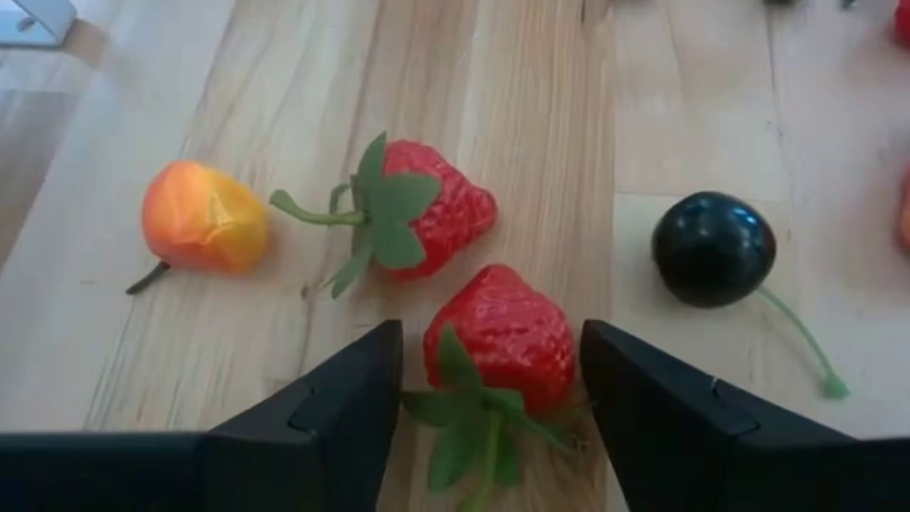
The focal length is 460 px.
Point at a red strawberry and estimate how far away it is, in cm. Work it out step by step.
Position in the image: (506, 320)
Endpoints: (435, 316), (574, 355)
Size in the image = √((574 - 435)² + (355 - 316)²) = 144 px
Actual size ≈ 2.9 cm
Distance = focal length · actual size / size in the image = 460 · 2.9 / 144 = 9.3 cm
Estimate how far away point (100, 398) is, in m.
0.117
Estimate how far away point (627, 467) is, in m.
0.084
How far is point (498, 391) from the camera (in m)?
0.090
